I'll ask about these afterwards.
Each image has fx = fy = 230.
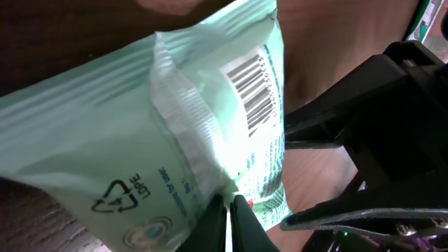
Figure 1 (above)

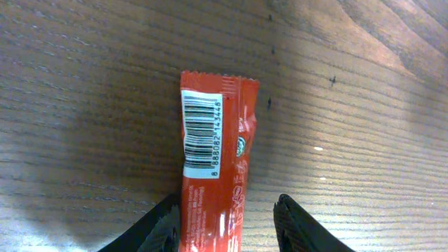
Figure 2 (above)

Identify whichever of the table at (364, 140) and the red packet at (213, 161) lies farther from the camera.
table

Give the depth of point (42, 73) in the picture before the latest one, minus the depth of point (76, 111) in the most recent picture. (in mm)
-30

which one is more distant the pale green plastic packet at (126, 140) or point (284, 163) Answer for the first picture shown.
point (284, 163)

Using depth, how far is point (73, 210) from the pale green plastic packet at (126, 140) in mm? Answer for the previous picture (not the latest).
25

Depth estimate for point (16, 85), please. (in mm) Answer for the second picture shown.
73

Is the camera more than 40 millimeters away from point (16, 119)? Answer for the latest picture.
yep

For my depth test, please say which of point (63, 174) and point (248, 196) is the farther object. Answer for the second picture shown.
point (248, 196)

